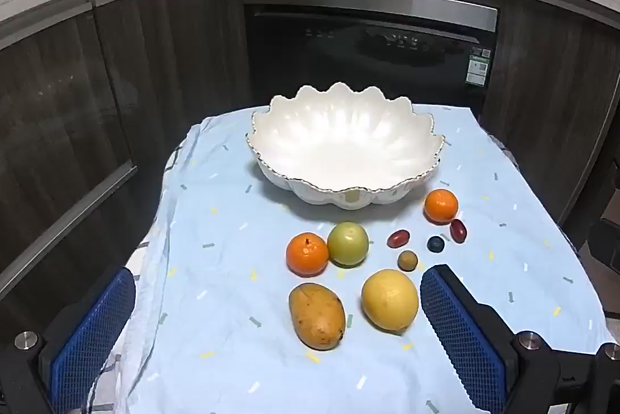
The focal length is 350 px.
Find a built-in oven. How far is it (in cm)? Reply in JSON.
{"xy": [418, 47], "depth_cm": 66.4}
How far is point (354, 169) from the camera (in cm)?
51.1
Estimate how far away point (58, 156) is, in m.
0.499
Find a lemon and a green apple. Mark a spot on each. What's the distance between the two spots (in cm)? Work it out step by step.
Lemon: at (390, 301), depth ≈ 28.6 cm
Green apple: at (349, 242), depth ≈ 36.1 cm
Gap in the image plane ≈ 4.8 cm
Depth gap = 36.1 - 28.6 = 7.5 cm
Total distance = √(gap in the image plane² + depth gap²) = √(4.8² + 7.5²) = 8.9 cm
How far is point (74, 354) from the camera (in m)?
0.064
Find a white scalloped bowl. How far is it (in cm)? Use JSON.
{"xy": [343, 147], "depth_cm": 55.6}
